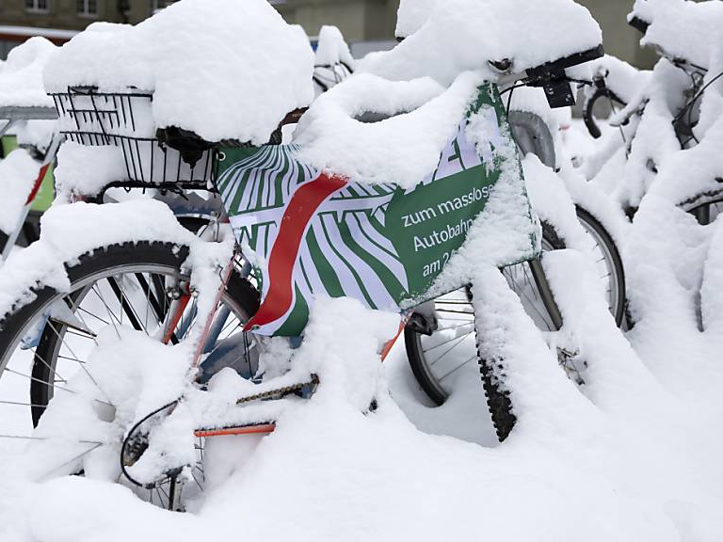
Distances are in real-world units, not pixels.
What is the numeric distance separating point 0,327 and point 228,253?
591mm

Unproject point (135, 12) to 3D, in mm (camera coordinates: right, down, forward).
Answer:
(-10696, -12208, 36410)

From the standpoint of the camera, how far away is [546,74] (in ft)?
8.53

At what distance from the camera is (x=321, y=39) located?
239 inches

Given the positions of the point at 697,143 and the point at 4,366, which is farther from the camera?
the point at 697,143

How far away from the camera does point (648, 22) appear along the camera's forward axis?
4.44 meters

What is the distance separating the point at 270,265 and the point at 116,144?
1.72ft

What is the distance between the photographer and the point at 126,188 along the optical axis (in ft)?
7.48

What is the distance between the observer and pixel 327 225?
2.26 m

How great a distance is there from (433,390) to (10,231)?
246cm

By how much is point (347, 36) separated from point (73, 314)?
26199 mm

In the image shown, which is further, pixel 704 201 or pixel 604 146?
pixel 604 146

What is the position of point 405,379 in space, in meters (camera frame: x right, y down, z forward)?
(0.19, 0.48, 3.42)

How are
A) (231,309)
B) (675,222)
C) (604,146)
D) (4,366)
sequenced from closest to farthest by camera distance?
(4,366)
(231,309)
(675,222)
(604,146)

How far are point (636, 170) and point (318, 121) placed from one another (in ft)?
8.83

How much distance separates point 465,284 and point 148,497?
1203 millimetres

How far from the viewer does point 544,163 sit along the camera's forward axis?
3.08 metres

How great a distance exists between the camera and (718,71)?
4.09 metres

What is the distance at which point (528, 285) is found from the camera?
120 inches

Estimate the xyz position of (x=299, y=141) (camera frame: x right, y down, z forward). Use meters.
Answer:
(-0.18, -0.38, 2.26)

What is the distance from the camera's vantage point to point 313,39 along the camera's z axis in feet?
26.7

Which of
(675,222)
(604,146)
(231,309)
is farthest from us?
(604,146)

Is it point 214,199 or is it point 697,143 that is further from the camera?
point 697,143
